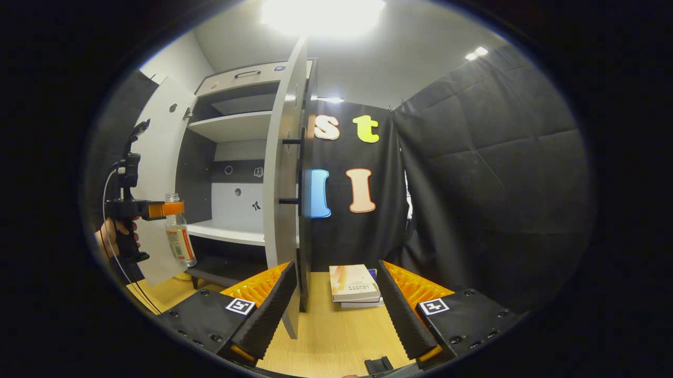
**What's the range from the camera to the spot at 407,215?**
111.3 centimetres

**Identify the one closer to the camera: the spot at 354,298 or the spot at 396,283.**
The spot at 396,283

**Determine the distance from the spot at 238,234 to the spot at 396,283.**
55.2 centimetres

**Tell me if the spot at 238,234 is farther away than the spot at 229,191. Answer yes or no.**
No

**Depth of the spot at 336,139 from the viewer?**
106.8 centimetres

**I'd like the distance from the camera to the spot at 460,202.**
65.5 centimetres

**Roughly how far is the spot at 354,298 from the spot at 229,191 in the actual scene?**
81.7 centimetres

